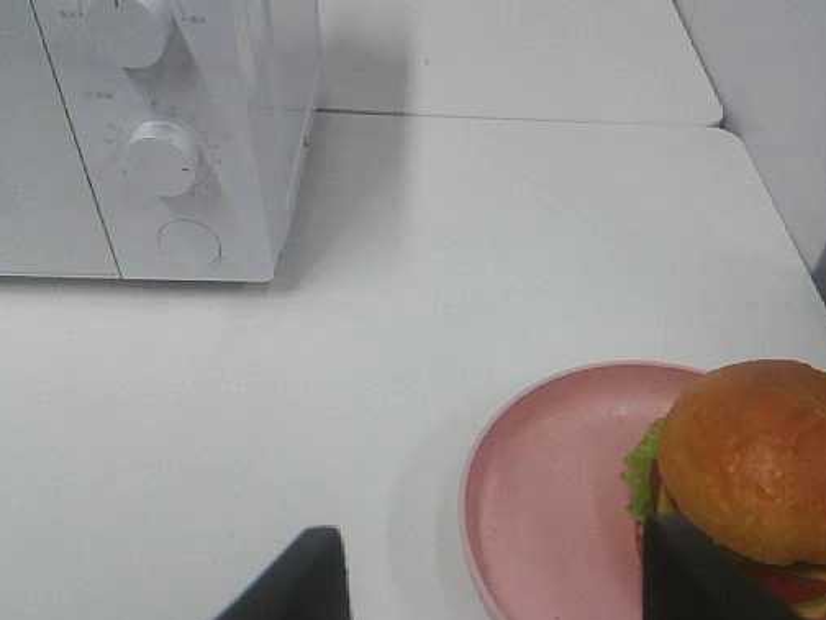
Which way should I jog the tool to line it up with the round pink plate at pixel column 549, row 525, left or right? Right.
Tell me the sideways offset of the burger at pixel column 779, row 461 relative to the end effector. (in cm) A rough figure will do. Right 13 cm.
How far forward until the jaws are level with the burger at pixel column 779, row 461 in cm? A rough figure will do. 20 cm.
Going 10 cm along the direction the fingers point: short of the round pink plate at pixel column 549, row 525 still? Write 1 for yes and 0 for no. 1
